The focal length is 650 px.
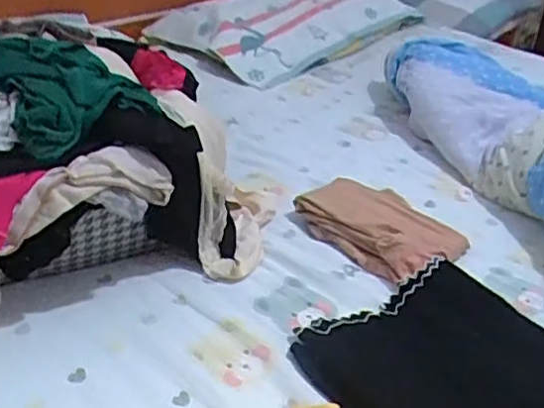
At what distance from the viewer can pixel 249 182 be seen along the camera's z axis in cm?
113.0

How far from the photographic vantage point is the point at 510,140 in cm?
109.5

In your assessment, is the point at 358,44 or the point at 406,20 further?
the point at 406,20

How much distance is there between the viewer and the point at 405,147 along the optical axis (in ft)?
4.336

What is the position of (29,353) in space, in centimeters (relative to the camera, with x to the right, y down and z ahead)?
(-27.7, 17.0, 74.7)

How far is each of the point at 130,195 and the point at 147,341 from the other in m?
0.176

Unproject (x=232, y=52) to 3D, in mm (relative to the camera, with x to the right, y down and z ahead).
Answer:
(-94, -358, 1536)

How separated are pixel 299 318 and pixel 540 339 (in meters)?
0.300

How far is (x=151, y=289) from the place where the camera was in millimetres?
871

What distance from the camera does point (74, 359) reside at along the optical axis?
74.2cm

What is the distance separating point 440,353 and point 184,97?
517 mm

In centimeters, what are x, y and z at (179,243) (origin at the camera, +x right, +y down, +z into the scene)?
(-12.8, 5.5, 90.5)

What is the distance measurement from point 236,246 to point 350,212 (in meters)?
0.191

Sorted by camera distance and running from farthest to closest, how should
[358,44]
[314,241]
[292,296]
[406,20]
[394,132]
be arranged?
[406,20], [358,44], [394,132], [314,241], [292,296]

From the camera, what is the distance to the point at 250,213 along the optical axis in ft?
3.322

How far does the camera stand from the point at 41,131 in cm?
77.6

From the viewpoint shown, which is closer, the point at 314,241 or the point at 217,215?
the point at 217,215

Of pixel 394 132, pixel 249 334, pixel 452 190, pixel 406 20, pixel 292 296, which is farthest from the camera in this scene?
pixel 406 20

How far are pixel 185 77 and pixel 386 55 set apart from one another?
758mm

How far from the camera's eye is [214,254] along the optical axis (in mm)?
910

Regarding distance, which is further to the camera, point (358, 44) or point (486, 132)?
point (358, 44)

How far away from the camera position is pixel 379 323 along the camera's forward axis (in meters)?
0.814

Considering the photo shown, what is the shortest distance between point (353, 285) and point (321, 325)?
105 mm
